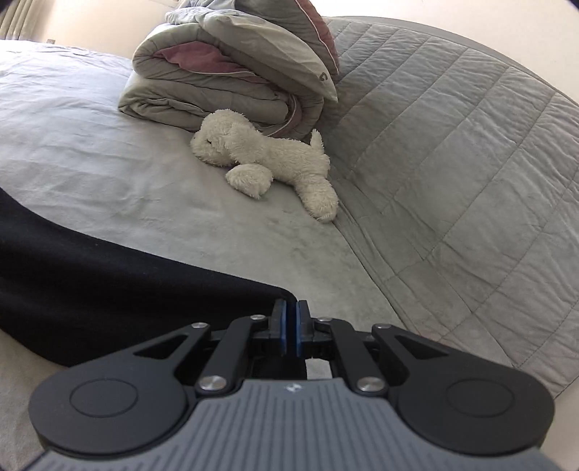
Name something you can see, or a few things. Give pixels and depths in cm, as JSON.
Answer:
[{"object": "bed", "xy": [145, 188], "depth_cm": 33.3}]

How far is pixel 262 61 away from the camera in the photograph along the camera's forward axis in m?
0.512

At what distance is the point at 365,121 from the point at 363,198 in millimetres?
226

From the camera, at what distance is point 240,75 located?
557 millimetres

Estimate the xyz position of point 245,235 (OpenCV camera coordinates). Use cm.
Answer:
(-6.6, -0.7, 37.9)

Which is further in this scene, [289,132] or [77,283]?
[289,132]

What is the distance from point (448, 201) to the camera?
0.460 metres

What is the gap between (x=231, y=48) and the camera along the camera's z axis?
1.603 ft

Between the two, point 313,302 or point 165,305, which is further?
point 313,302

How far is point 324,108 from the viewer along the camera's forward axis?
0.755 meters

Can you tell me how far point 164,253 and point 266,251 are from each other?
14.8 centimetres

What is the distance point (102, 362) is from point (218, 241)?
11.32 inches

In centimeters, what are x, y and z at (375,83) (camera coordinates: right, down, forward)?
(24.2, -45.6, 66.2)

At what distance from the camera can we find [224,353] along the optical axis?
0.237ft

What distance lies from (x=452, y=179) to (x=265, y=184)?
37.2 cm

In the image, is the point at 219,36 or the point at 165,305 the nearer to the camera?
the point at 165,305

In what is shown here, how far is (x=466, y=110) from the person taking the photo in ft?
1.554

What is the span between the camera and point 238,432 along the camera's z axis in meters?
0.042
